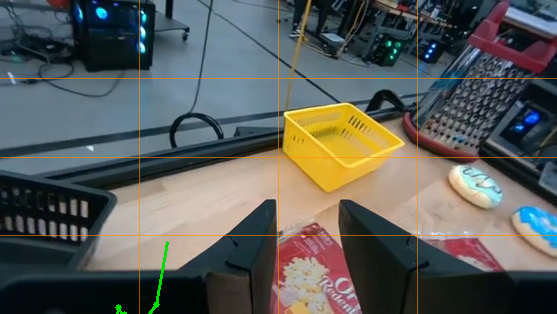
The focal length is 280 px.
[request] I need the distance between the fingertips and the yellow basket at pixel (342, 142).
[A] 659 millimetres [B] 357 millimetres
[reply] [B]
